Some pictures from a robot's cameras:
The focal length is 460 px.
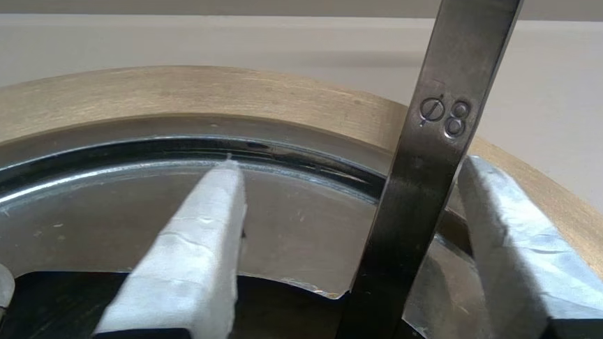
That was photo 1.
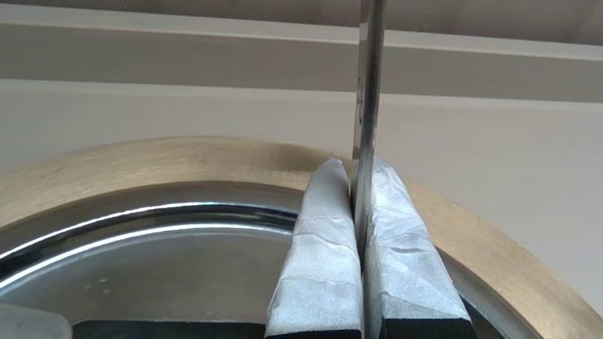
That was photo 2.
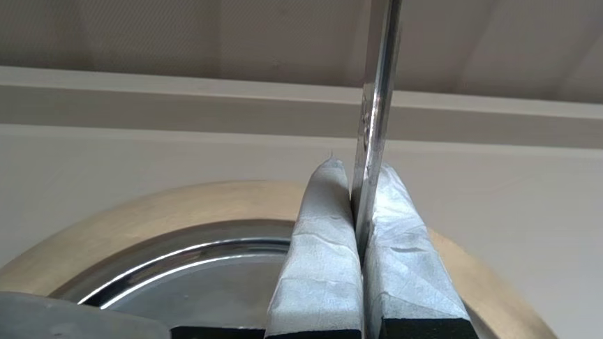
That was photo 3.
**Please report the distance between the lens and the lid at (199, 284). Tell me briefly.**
Estimated at 8.4 inches.

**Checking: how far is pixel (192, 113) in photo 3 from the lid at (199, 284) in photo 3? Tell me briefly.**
Around 4.3 inches.

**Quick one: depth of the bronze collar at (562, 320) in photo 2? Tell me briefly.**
Close to 6.3 inches.

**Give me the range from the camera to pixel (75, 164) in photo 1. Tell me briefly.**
5.5 inches from the camera.

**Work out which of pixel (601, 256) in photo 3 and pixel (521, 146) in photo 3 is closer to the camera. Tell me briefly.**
That's pixel (601, 256) in photo 3.

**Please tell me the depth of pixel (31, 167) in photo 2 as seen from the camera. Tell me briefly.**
Close to 7.1 inches.

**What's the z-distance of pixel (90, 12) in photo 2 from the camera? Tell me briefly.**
Roughly 8.4 inches from the viewpoint.

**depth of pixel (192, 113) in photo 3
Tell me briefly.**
About 10.8 inches.

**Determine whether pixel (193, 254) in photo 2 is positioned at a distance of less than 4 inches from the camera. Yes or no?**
No.

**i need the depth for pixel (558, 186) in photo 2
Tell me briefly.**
Roughly 8.7 inches from the viewpoint.

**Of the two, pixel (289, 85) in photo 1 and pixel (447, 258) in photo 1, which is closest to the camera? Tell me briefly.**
The closer one is pixel (447, 258) in photo 1.

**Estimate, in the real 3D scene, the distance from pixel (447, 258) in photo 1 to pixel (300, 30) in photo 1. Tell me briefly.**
It comes to 5.0 inches.

